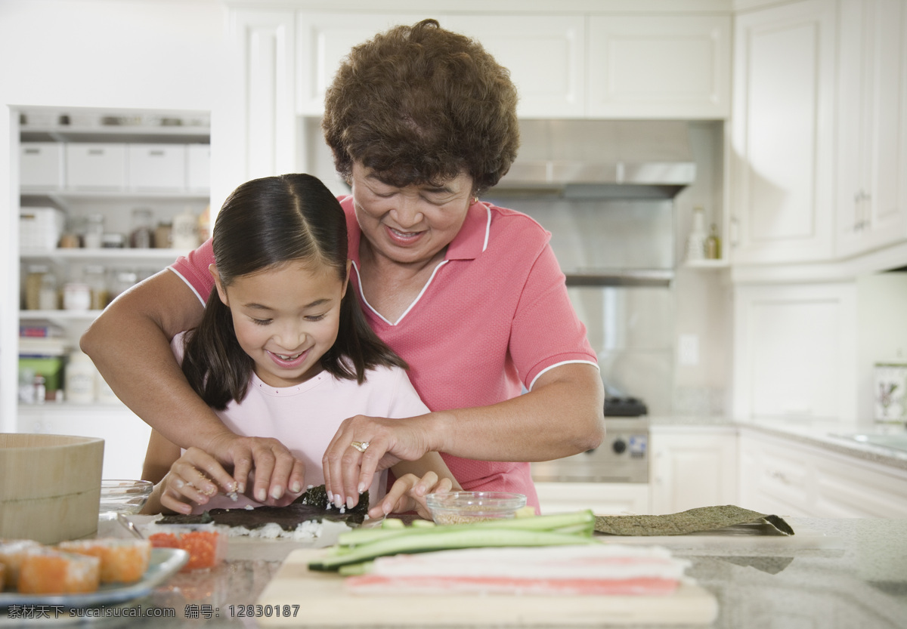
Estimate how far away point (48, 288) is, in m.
4.281
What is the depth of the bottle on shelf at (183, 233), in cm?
419.9
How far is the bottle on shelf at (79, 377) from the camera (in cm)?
413.3
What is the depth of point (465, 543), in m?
0.613
